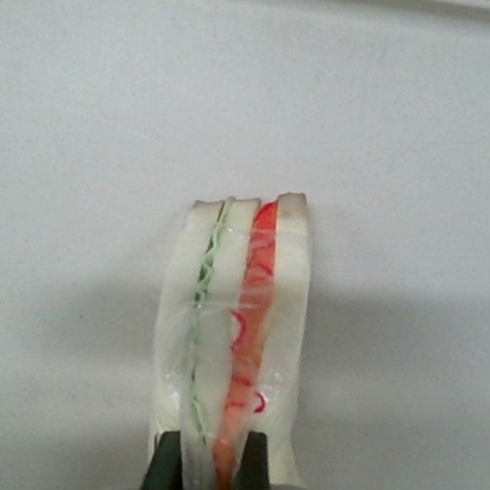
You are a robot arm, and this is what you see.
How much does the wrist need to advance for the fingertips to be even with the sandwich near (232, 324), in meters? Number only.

0.006

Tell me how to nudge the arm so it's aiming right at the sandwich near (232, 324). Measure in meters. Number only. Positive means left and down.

-0.005, -0.041

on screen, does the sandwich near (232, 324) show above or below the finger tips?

above

